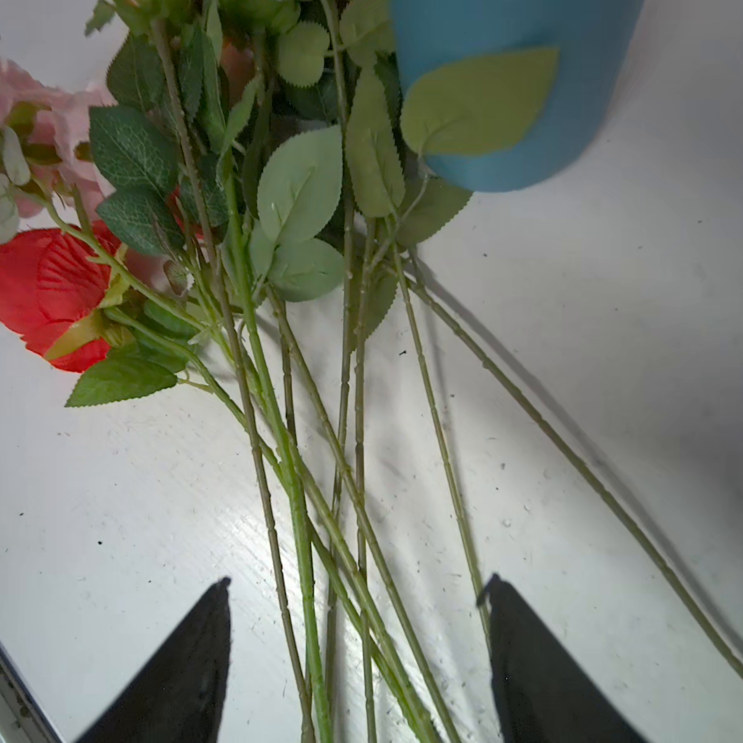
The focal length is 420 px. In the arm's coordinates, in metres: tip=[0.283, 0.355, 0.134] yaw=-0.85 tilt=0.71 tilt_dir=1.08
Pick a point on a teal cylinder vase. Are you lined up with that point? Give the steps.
Teal cylinder vase: at (447, 32)
Going straight down, the gripper lands at: (426, 519)
Gap right in the image: about 0.026 m
Gap up in the image: about 0.158 m
Image right, in the arm's axes = (cos(yaw), sin(yaw)) = (cos(-0.85), sin(-0.85)) = (0.660, -0.751)
Image up, in the arm's axes = (-sin(yaw), cos(yaw)) = (0.751, 0.660)
Move = gap right * image right + gap up * image up = 0.026 * (0.660, -0.751) + 0.158 * (0.751, 0.660) = (0.136, 0.085) m
New position = tip + move = (0.283, 0.355) + (0.136, 0.085) = (0.419, 0.440) m
Length of the move = sqrt(0.136^2 + 0.085^2) = 0.160 m
Lined up (within 0.02 m)? 0.160 >= 0.02, so no
